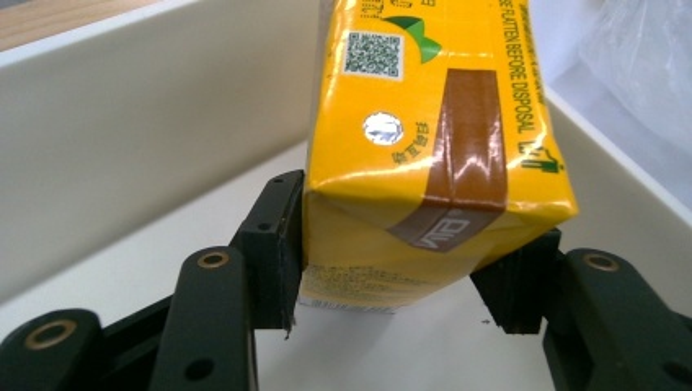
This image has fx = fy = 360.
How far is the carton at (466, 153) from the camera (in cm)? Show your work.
Physical size ≈ 4.2 cm
Edge pixels: (309, 153), (560, 153)
Size in the image = 560 - 309 = 251 px
Distance = focal length × physical size / size in the image = 360 × 4.2 / 251 = 6.0 cm
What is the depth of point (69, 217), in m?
0.126
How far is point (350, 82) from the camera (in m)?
0.063
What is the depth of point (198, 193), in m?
0.158
